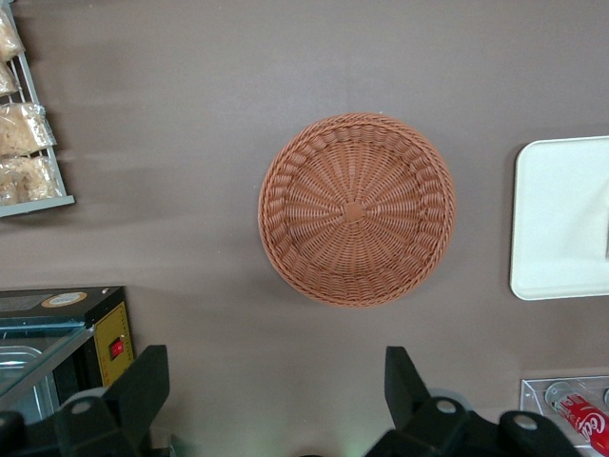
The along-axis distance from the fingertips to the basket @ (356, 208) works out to 437 millimeters.
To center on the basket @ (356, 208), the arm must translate right.
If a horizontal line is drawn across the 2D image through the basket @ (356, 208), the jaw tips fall below it.
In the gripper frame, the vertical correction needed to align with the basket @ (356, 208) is 21 millimeters up.
